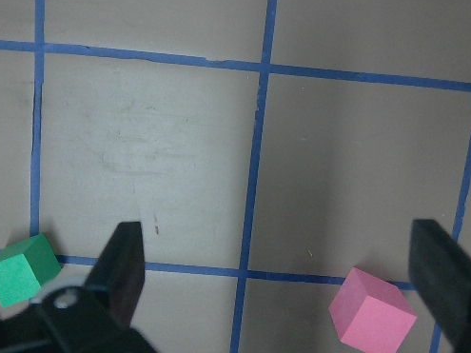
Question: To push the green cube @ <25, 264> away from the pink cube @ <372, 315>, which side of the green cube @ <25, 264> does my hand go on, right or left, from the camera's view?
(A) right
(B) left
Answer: (A)

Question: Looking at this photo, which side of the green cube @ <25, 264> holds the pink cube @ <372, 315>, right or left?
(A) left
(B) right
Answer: (B)

